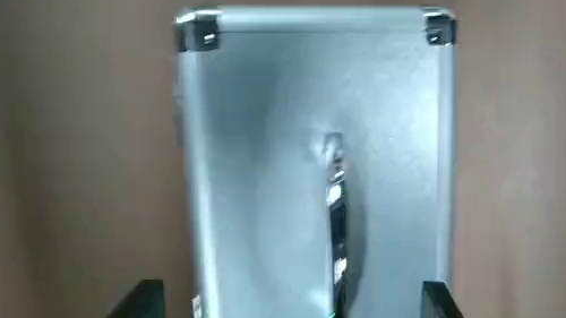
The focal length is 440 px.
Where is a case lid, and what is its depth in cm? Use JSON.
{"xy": [272, 207], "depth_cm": 24.2}
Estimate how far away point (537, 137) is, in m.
0.461
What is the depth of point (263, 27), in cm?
22.6
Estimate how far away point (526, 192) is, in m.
0.468
